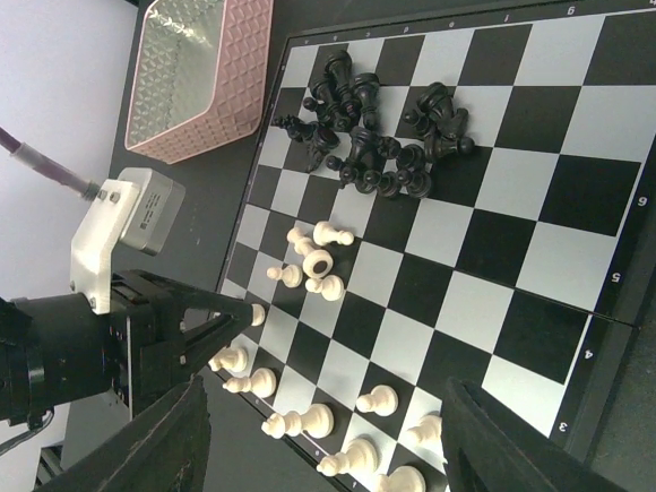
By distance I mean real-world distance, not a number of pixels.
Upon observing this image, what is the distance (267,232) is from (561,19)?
0.219 meters

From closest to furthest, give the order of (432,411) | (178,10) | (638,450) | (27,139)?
(638,450) < (432,411) < (178,10) < (27,139)

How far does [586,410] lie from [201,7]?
0.513 meters

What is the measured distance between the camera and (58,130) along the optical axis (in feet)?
2.100

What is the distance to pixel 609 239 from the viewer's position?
184mm

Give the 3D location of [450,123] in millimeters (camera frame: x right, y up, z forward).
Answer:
(63, 63, 232)

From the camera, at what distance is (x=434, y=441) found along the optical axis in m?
0.215

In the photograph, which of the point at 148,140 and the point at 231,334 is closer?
the point at 231,334

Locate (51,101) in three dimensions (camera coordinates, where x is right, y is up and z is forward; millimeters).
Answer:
(-406, 213, 632)

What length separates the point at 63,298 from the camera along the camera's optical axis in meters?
0.226

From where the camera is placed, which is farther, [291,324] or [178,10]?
[178,10]

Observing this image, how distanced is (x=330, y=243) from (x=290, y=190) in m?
0.061

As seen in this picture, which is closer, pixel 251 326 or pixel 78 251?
pixel 78 251

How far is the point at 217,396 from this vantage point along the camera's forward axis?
0.364 m

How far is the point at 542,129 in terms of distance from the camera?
209 millimetres

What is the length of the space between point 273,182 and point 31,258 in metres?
0.479

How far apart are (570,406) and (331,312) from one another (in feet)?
0.449

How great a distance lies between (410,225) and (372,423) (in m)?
0.111

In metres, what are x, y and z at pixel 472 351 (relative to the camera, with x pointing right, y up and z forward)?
(0.069, -0.050, 0.213)

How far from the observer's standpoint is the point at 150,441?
6.5 centimetres

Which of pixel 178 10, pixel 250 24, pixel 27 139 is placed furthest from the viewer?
pixel 27 139

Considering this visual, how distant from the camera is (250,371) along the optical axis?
12.54 inches

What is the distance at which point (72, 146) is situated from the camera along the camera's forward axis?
65.5 centimetres
